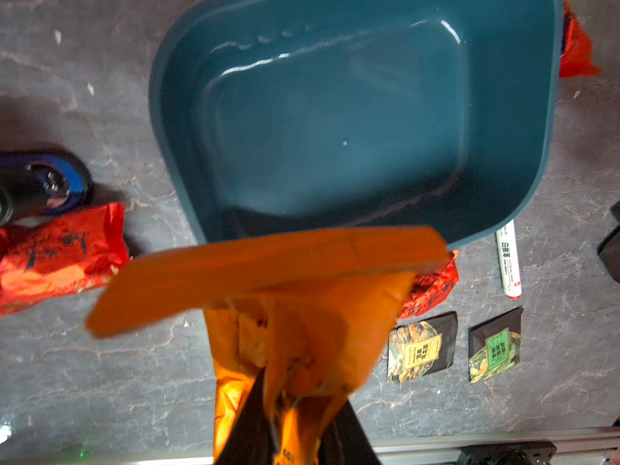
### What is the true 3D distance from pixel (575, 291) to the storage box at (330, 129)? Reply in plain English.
My estimate is 39.8 cm.

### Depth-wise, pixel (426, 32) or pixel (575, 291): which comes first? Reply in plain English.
Pixel (426, 32), by the look of it.

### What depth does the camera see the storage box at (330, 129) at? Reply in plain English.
The depth is 20.8 cm.

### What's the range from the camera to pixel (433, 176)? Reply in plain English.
I'd say 24.4 cm.

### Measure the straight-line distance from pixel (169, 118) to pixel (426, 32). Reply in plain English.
I'd say 19.8 cm.

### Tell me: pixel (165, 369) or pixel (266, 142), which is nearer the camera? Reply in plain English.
Going with pixel (266, 142).

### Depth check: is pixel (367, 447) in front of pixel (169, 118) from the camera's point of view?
Yes

